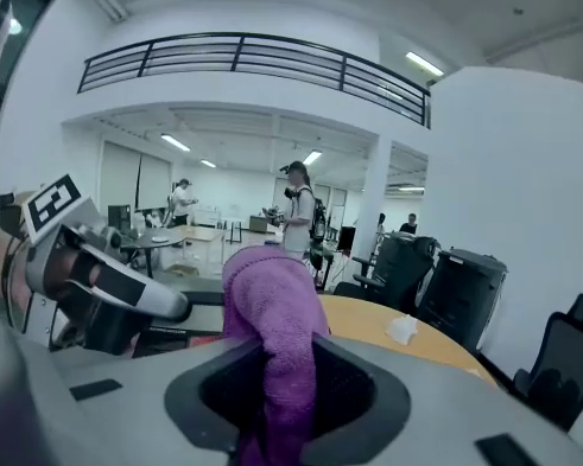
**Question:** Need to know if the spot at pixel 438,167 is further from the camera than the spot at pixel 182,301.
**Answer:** Yep.

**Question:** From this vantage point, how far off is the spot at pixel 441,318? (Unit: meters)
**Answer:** Roughly 1.159m.

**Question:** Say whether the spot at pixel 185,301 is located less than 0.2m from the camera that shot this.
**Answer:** Yep.

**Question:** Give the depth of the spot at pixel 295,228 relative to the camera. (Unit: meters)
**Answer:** Roughly 1.822m.

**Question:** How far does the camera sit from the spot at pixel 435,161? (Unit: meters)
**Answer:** Roughly 2.177m.

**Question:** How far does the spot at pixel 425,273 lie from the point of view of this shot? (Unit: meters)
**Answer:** Roughly 1.100m.

